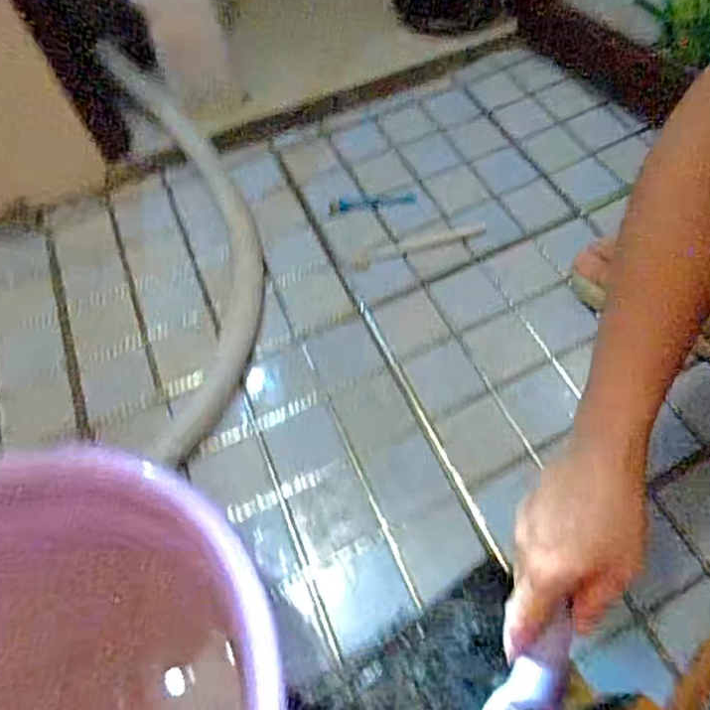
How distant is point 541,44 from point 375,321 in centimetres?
50.8

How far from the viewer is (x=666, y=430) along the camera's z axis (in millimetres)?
583

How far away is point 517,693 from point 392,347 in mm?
339

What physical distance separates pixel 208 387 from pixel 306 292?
0.142 metres

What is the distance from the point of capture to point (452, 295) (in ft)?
2.205

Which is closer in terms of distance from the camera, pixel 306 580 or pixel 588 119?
pixel 306 580

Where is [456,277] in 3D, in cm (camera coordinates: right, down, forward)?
(11.7, -9.1, 68.0)

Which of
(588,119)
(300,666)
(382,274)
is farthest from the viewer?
(588,119)

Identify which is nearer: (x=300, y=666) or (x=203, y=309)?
(x=300, y=666)

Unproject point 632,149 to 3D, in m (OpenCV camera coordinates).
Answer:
(0.365, -0.270, 0.732)

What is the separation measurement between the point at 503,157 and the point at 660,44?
0.759 feet

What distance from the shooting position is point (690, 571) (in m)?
0.529

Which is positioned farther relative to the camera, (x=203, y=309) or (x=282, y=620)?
(x=203, y=309)

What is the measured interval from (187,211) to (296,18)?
0.306 m

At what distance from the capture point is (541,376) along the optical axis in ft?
2.035

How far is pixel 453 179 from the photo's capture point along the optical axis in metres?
0.751

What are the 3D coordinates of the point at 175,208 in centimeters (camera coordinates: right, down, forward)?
(-22.6, -19.1, 77.4)

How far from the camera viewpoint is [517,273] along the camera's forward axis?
67.5cm

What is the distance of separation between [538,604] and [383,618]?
187mm

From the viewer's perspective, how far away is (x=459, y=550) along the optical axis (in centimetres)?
54.8

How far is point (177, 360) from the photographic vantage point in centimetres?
67.5

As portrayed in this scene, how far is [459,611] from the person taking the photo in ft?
1.697

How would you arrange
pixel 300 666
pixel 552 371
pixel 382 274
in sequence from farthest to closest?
pixel 382 274, pixel 552 371, pixel 300 666
